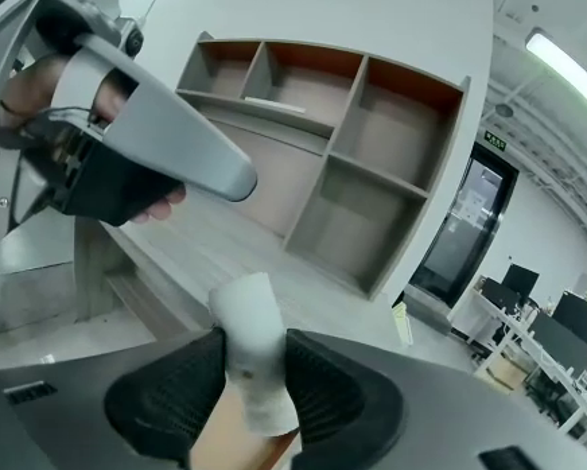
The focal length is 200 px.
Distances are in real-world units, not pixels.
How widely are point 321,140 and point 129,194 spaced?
57.9 cm

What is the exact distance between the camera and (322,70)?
54.5cm

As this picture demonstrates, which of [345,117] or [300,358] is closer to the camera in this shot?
[300,358]

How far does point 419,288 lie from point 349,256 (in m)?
3.114

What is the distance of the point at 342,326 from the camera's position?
1.081 ft

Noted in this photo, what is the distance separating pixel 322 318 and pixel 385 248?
33.3 cm

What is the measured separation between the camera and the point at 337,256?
620 mm

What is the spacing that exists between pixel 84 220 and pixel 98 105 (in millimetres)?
700

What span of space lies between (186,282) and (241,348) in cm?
18.6

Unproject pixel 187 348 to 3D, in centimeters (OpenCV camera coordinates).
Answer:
(-4.4, 5.0, 7.3)

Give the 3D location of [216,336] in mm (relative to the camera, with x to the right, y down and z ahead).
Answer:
(-38, 53, 93)

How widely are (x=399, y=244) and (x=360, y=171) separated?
20.2 cm

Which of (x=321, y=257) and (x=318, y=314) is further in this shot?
(x=321, y=257)

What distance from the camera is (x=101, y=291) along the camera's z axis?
59.5 centimetres

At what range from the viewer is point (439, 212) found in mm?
521

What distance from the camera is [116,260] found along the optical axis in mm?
614

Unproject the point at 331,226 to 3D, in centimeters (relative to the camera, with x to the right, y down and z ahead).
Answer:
(11.6, -2.4, 61.5)

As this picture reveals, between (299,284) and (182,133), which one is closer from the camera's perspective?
(182,133)

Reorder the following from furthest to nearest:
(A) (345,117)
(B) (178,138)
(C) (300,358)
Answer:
1. (A) (345,117)
2. (C) (300,358)
3. (B) (178,138)

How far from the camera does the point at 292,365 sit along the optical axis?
9.7 centimetres

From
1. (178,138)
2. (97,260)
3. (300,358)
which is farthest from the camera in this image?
(97,260)

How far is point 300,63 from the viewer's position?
0.544 m

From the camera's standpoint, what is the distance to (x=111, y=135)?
52 millimetres
